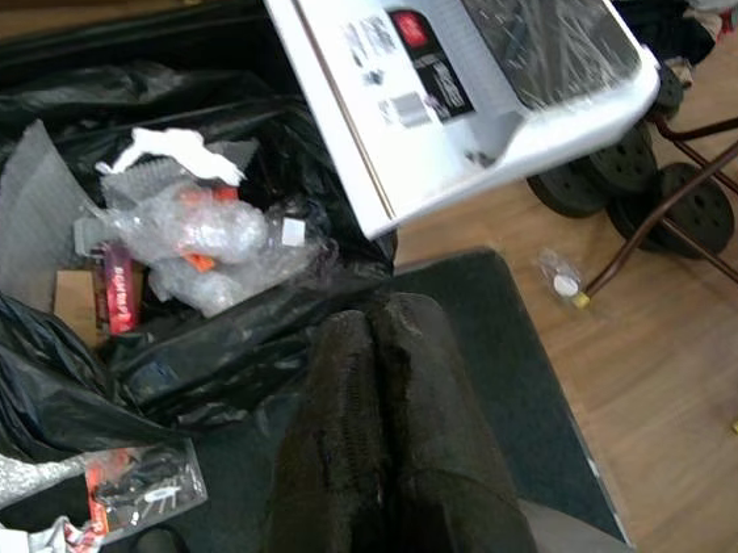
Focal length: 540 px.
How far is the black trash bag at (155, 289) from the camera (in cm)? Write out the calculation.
Real size: about 41.7 cm
Edge pixels: (67, 70), (212, 428)
Size in the image = sqrt((212 - 67)^2 + (428 - 70)^2) = 386 px
Depth = focal length * real size / size in the image = 540 * 41.7 / 386 = 58.3 cm
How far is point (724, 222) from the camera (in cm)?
113.8
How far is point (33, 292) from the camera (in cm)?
54.0
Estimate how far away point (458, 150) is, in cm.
42.6
